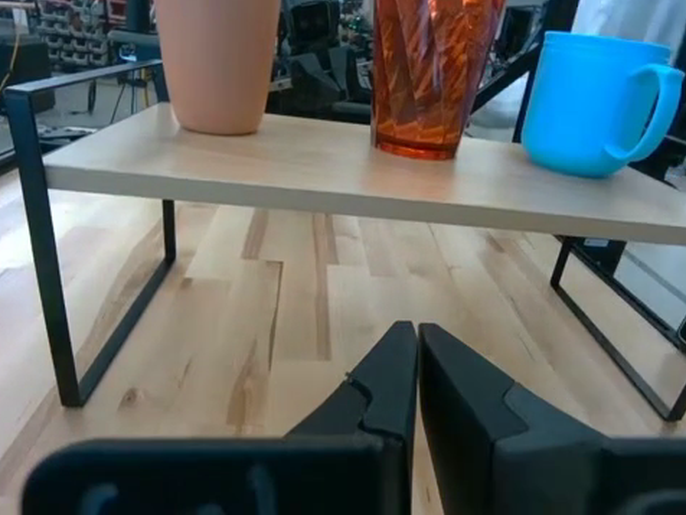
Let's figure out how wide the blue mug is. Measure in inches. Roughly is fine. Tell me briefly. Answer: Somewhere near 4 inches.
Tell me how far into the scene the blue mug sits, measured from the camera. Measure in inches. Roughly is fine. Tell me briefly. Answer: 12 inches.
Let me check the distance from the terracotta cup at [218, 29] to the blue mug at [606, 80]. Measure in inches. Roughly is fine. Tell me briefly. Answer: Looks like 10 inches.
